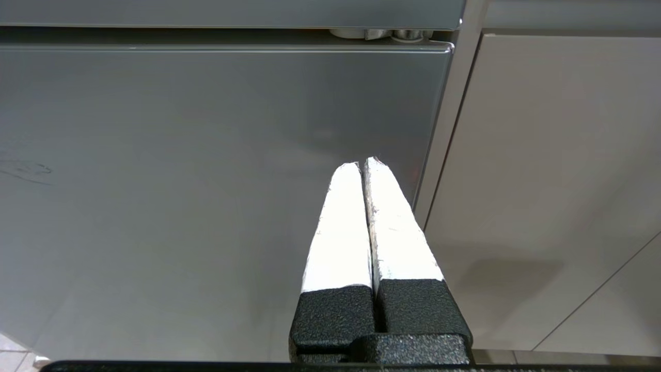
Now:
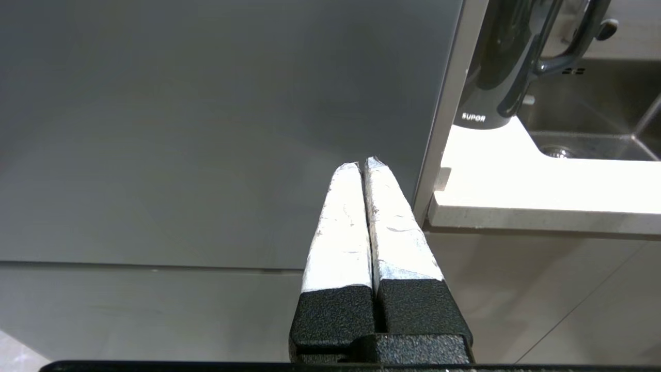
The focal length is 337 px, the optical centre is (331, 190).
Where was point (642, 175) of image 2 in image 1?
out of view
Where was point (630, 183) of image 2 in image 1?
out of view
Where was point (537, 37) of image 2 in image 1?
out of view
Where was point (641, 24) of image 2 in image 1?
out of view
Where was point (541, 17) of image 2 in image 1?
out of view
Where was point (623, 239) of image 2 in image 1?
out of view
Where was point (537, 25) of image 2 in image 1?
out of view
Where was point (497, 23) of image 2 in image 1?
out of view
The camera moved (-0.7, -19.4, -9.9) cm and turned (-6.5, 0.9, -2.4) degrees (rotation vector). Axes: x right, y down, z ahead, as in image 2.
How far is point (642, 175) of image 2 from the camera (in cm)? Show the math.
Match in image 1: out of view, so can't triangulate
Estimated depth ≈ 45.2 cm
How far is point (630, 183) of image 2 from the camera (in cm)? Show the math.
Match in image 1: out of view, so can't triangulate
Estimated depth ≈ 44.2 cm
